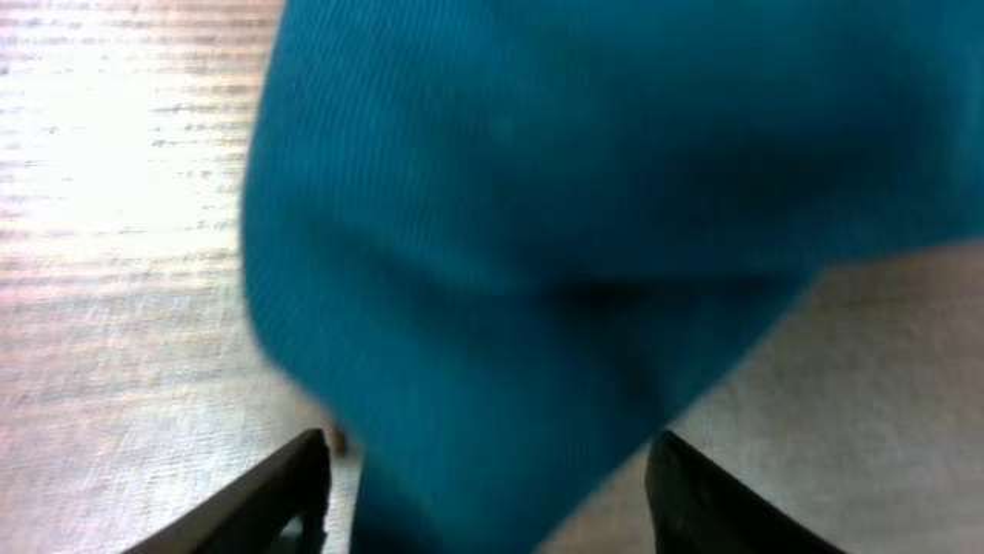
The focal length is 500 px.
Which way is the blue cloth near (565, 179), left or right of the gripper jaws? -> Right
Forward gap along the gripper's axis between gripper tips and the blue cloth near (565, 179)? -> 25 mm
